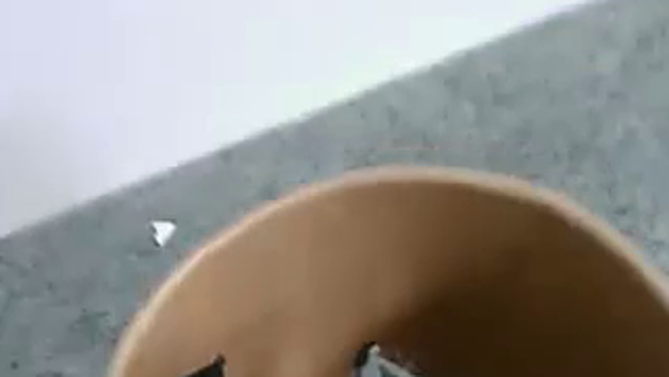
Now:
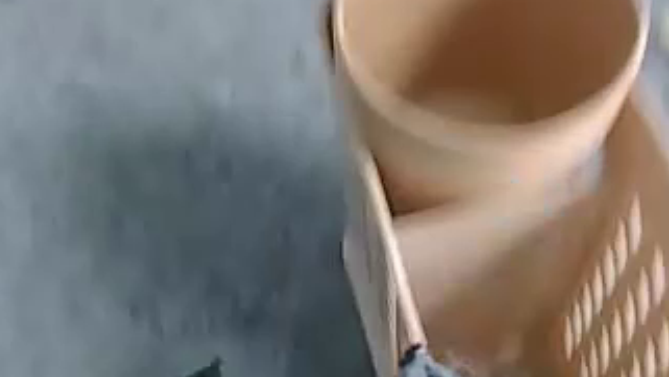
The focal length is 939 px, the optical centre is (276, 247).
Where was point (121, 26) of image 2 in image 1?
[122, 286]
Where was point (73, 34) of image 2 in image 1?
[62, 300]
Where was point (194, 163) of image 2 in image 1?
out of view
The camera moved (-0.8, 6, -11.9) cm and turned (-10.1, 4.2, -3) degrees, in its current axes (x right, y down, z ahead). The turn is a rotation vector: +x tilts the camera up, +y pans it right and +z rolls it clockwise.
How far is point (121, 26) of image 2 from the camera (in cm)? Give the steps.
In image 1: (122, 286)
Lens distortion: small
Without the rotation = (122, 286) rotated by (10.1, -4.2, 3) degrees = (51, 109)
Parallax in y = 109 - 26 = 83 px
Pixels from centre = 109 - 247 = -138 px
Depth = (focal length * move down - pixels from centre * move ahead) / parallax = (939 * 6 - (-138) * (-11.9)) / 83 = (5634 - 1642.2) / 83 = 3991.8 / 83 = 48.1 cm
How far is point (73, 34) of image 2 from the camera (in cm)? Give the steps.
In image 1: (62, 300)
Lens distortion: small
Without the rotation = (62, 300) rotated by (10.1, -4.2, 3) degrees = (-12, 120)
Parallax in y = 120 - 34 = 86 px
Pixels from centre = 120 - 247 = -127 px
Depth = (focal length * move down - pixels from centre * move ahead) / parallax = (939 * 6 - (-127) * (-11.9)) / 86 = (5634 - 1511.3) / 86 = 4122.7 / 86 = 47.9 cm
